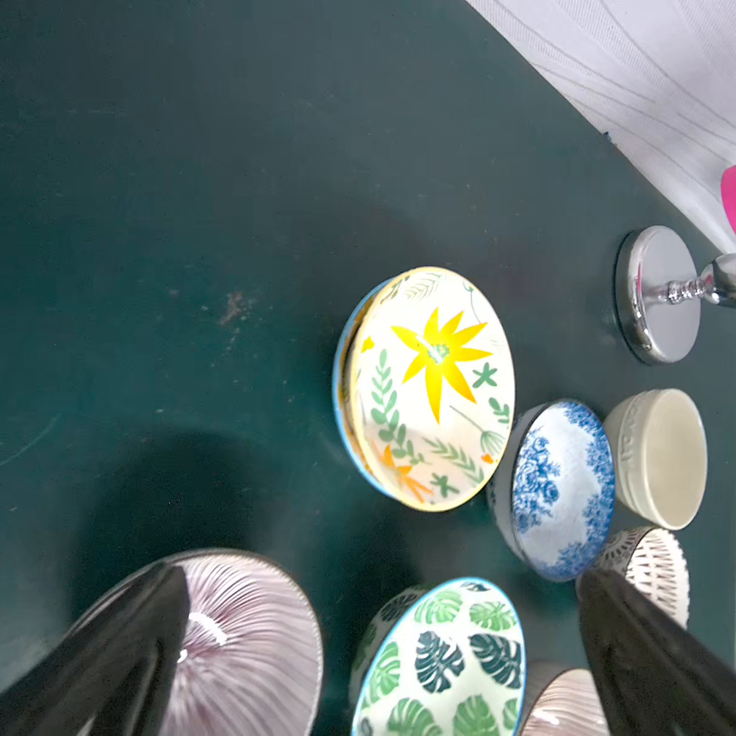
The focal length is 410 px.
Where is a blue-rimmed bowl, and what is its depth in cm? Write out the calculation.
Location: (551, 489)
Endpoints: (525, 562), (592, 412)
Size in the image = √((592 − 525)² + (562 − 412)²) = 164 px
True size ≈ 11.2 cm
Depth = focal length × true size / size in the image = 410 × 11.2 / 164 = 28.0 cm
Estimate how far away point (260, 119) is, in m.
0.248
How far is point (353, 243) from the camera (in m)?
0.276
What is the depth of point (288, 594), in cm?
18.8
